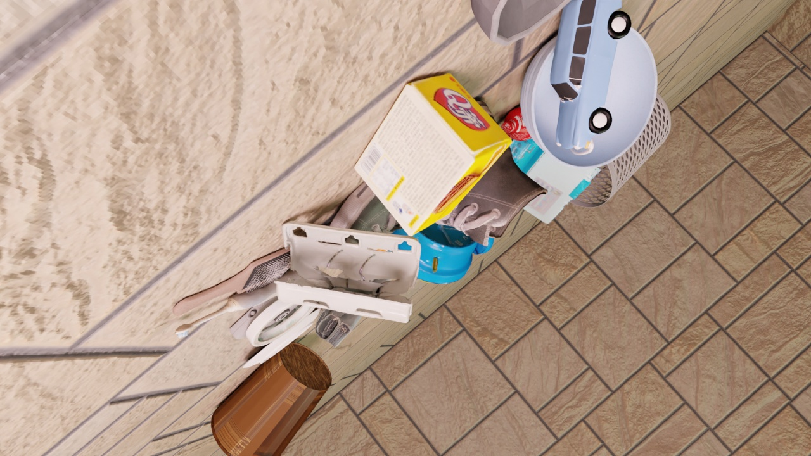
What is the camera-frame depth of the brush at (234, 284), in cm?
53.7
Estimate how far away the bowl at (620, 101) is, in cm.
62.5
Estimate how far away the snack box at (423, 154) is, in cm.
48.8
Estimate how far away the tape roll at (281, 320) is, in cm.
66.3
